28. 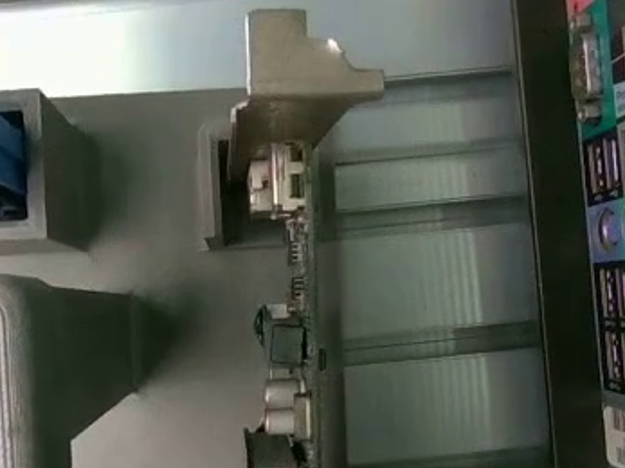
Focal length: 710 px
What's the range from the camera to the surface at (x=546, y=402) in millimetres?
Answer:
The surface at (x=546, y=402) sits about 223 millimeters away.
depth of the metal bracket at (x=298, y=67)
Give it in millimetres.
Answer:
123 millimeters, roughly.
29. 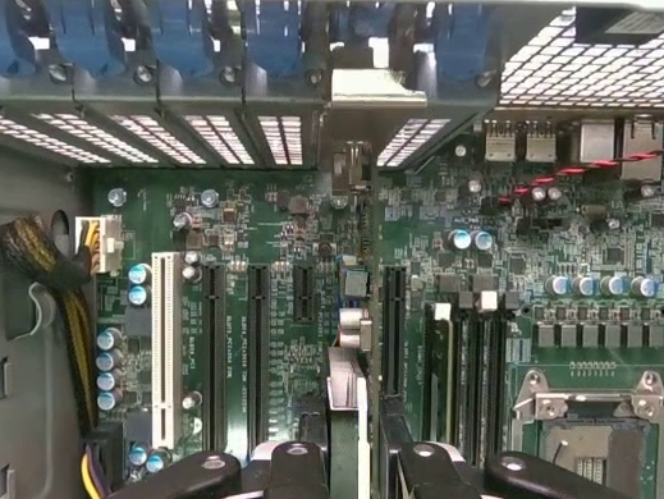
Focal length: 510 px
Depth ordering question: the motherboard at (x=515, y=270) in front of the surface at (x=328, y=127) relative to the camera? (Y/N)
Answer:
N
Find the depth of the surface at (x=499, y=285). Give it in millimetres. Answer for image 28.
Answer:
226 millimeters from the camera.
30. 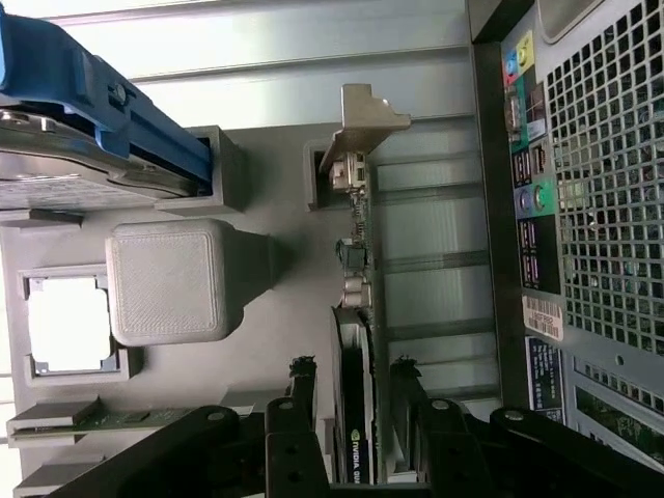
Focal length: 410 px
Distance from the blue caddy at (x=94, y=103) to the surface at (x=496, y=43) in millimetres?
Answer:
Looks like 204 millimeters.
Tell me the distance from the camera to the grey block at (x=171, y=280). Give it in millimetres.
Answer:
Looks like 92 millimeters.
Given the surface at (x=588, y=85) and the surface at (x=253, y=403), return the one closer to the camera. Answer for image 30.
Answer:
The surface at (x=588, y=85) is nearer.
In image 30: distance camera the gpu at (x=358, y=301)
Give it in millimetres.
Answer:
Around 166 millimeters.
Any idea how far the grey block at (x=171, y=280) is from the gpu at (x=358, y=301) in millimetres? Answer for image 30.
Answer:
Around 89 millimeters.
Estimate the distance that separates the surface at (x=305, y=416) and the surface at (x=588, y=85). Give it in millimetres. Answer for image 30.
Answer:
Roughly 157 millimeters in a straight line.
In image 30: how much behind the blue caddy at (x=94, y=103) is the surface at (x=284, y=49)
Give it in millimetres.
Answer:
Around 140 millimeters, I think.
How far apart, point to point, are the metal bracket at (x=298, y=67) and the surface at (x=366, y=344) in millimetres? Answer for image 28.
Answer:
Estimated: 119 millimeters.
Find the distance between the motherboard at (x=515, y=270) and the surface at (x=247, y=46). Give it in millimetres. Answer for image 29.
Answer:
roughly 170 millimeters
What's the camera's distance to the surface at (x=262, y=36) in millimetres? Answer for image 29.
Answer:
About 107 millimeters.
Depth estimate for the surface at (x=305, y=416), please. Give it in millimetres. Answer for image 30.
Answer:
The camera is 100 millimeters from the surface at (x=305, y=416).
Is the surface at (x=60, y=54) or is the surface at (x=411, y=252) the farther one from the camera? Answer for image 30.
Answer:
I'd go with the surface at (x=411, y=252).
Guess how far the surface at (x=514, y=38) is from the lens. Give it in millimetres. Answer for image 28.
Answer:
Maybe 225 millimeters.
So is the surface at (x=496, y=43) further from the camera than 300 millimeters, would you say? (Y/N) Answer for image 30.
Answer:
N
